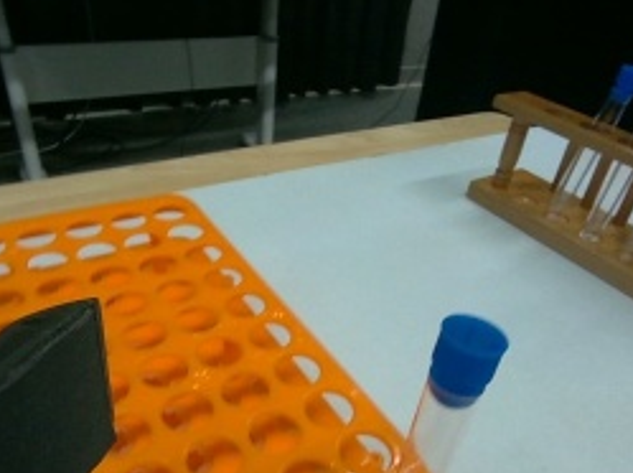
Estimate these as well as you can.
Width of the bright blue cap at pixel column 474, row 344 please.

~0.6 inches.

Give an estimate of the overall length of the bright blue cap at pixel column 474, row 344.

~0.9 inches.

